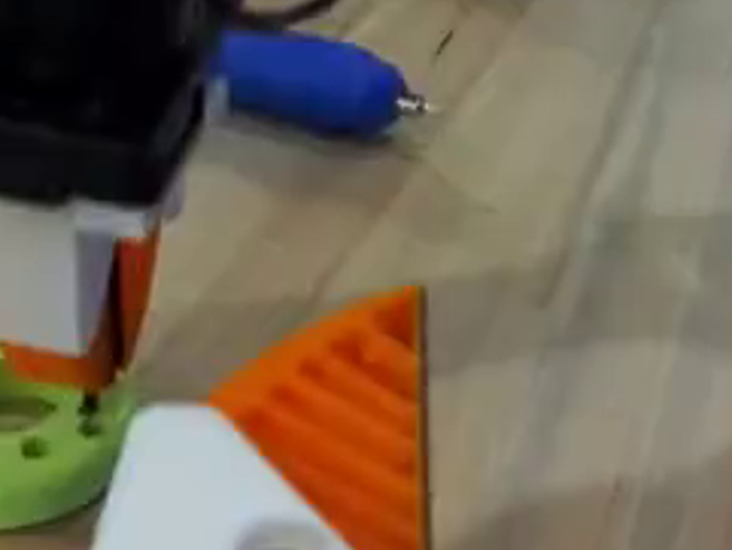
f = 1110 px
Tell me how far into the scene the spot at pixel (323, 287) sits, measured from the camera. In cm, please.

Approximately 47.3 centimeters.

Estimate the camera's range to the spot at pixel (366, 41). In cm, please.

Around 68.0 centimeters.

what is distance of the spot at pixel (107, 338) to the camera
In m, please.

That's 0.339 meters.

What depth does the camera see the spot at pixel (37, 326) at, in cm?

I'd say 29.3 centimeters.

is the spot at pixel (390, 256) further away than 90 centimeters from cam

no

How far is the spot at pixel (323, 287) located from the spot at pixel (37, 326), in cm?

It's about 19.2 centimeters.

